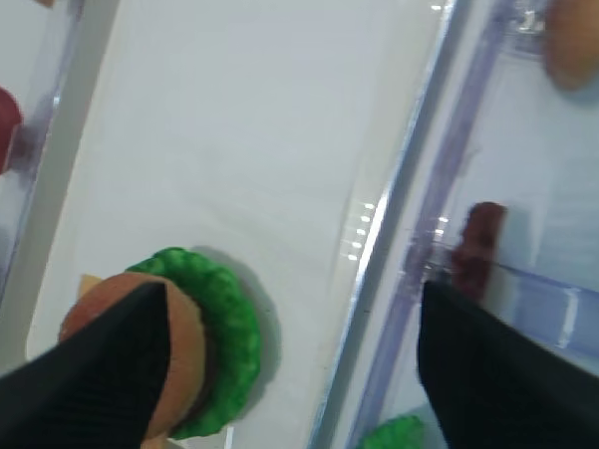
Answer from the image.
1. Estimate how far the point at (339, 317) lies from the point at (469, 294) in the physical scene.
12.2cm.
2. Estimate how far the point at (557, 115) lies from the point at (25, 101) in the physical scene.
38.3cm.
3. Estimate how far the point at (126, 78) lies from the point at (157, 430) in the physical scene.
24.9cm.
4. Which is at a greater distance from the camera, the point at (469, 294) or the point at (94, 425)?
The point at (469, 294).
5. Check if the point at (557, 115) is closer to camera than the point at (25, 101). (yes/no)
Yes.
